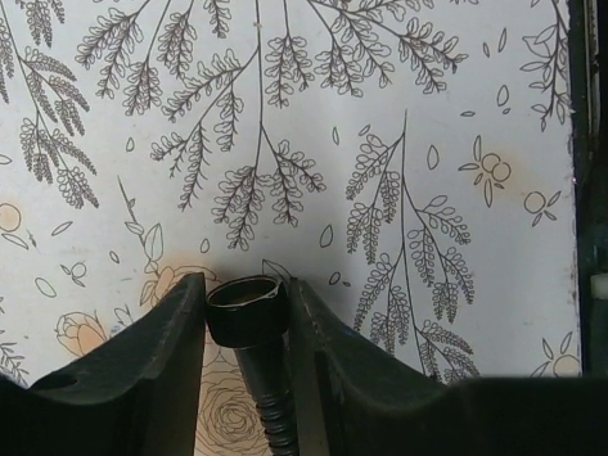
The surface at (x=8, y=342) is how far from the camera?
I'd say 6.4 in.
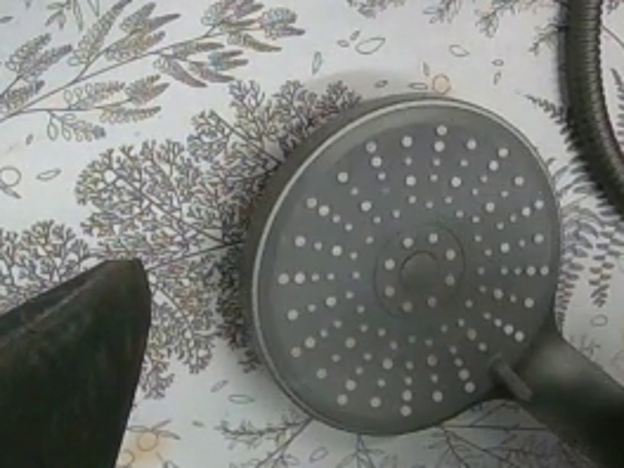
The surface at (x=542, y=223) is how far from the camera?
I'd say 12.9 in.
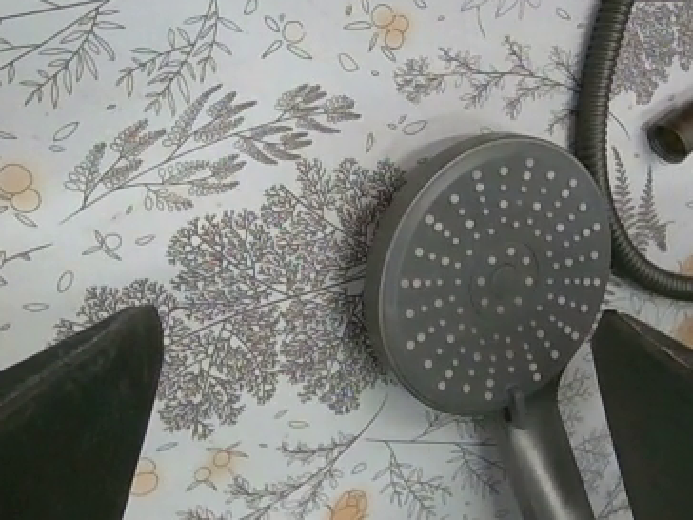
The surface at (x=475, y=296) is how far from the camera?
I'd say 11.8 in.
